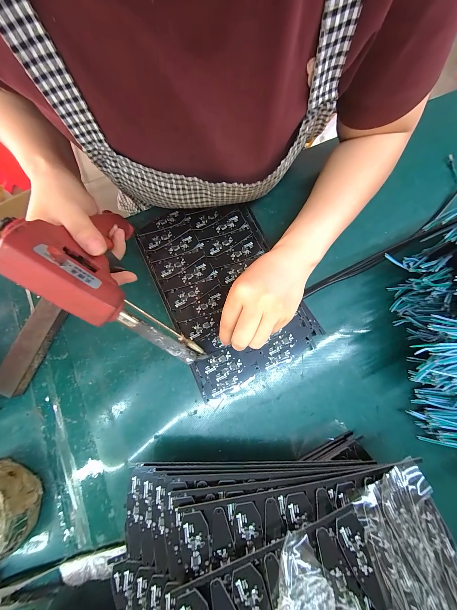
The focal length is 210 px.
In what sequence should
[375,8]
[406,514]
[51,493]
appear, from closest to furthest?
[375,8] < [406,514] < [51,493]

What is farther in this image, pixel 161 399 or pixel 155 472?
pixel 161 399

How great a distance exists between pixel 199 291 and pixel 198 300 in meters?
0.011

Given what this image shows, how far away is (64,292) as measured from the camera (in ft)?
0.499

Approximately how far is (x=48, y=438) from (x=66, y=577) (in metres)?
0.126

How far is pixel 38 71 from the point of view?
0.144 metres

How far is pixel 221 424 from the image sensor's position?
24.2cm

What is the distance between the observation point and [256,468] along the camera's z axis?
0.645ft

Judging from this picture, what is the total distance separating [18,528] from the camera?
20.0 cm

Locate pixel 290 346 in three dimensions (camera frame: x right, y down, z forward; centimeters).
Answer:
(7.5, 4.9, 25.3)

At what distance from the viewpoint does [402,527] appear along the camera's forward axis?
16.8cm

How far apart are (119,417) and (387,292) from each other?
14.27 inches

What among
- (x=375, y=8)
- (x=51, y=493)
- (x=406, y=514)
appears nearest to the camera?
(x=375, y=8)

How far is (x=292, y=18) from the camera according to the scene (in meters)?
0.132

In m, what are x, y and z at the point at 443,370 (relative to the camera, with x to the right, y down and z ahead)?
(0.205, 0.062, 0.201)

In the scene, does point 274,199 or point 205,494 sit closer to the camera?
point 205,494

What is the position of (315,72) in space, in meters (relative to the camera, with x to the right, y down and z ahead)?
(0.067, -0.178, 0.162)

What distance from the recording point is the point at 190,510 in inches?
6.87

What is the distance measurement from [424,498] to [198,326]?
0.818 ft

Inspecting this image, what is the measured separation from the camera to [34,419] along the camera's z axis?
0.241m

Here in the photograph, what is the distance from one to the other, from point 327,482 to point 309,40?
0.341 meters

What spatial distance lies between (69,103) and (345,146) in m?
0.276

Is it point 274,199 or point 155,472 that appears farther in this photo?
point 274,199
